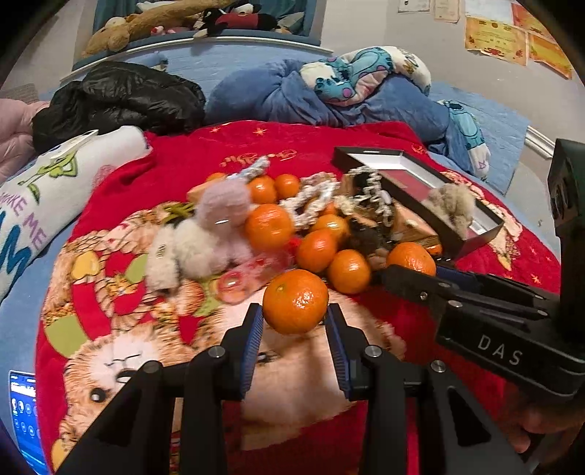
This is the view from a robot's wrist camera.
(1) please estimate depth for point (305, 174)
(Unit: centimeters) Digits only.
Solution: 37.7
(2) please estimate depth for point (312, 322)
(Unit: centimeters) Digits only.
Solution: 11.4
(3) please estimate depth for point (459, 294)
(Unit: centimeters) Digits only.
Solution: 8.6
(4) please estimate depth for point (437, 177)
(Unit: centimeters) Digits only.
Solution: 40.5
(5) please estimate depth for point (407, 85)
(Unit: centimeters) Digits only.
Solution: 57.8
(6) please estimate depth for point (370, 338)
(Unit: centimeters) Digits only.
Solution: 16.0
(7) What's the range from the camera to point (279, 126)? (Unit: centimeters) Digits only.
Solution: 55.8
